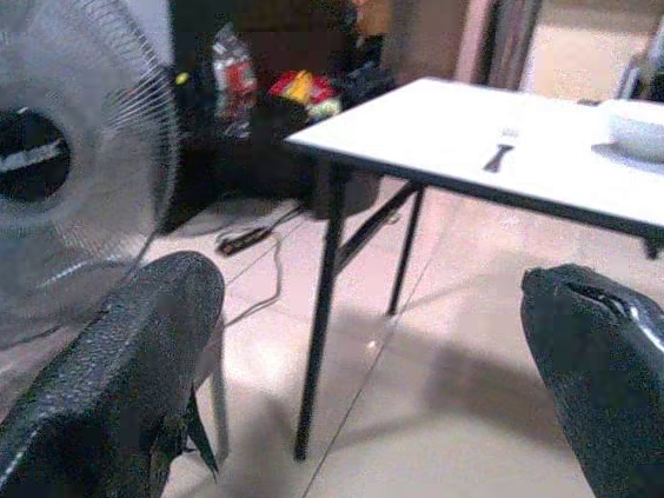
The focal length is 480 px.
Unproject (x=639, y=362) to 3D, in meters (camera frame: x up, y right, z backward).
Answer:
(-0.016, 0.043, -0.067)

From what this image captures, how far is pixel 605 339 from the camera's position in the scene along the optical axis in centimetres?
7.4

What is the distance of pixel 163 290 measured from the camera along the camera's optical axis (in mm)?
76

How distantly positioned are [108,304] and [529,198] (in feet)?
1.703

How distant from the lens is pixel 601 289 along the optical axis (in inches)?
3.16

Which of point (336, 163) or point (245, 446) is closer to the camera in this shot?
point (336, 163)

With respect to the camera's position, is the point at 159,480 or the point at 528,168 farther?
the point at 528,168

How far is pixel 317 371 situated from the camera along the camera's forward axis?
85.5 cm

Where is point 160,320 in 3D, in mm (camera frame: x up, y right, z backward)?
(-11, -26, -72)

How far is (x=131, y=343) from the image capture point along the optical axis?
0.065 metres

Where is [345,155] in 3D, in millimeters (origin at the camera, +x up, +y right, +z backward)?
(117, 17, -599)

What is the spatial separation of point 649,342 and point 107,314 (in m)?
0.078

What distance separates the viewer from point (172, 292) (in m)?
0.077

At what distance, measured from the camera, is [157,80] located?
0.496 m

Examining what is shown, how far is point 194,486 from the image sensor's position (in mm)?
846

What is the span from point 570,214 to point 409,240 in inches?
28.43

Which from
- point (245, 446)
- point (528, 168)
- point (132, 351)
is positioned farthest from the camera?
point (245, 446)

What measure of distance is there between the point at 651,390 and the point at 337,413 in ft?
3.215

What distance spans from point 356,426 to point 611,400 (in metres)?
0.954

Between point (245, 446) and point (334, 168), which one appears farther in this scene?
point (245, 446)

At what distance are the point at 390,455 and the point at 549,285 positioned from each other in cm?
91.8

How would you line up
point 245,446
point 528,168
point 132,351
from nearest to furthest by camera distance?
point 132,351
point 528,168
point 245,446

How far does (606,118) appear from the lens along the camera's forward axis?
0.687m
